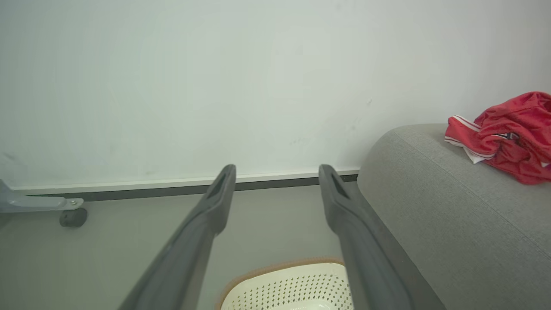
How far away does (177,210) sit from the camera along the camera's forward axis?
673mm

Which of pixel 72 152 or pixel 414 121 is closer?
pixel 72 152

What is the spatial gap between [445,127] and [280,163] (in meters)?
0.51

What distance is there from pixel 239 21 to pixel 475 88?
893 mm

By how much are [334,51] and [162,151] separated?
1.893 feet

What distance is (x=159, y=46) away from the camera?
47.4 cm

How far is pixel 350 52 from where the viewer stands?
58.5cm

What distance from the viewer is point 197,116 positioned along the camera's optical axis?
58.7 cm

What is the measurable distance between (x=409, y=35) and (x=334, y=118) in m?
0.32

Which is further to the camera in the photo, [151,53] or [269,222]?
[269,222]

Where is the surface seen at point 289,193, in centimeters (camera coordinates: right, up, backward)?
(5.0, -10.8, -80.6)

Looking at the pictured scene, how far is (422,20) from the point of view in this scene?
1.876 feet

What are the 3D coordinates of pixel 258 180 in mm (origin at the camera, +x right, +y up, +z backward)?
(-68, -55, -755)

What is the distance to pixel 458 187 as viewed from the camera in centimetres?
42.6

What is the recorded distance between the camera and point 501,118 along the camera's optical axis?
408mm

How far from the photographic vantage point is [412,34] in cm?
59.2

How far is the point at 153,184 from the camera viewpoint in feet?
2.18

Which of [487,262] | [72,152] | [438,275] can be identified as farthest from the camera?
[72,152]

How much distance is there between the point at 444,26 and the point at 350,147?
0.46 m

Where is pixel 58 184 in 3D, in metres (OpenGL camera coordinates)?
(-0.661, -0.058, -0.592)

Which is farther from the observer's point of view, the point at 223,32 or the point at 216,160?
the point at 216,160

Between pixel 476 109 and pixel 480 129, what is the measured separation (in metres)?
0.52

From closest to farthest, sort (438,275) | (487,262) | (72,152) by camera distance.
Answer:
(487,262) < (438,275) < (72,152)
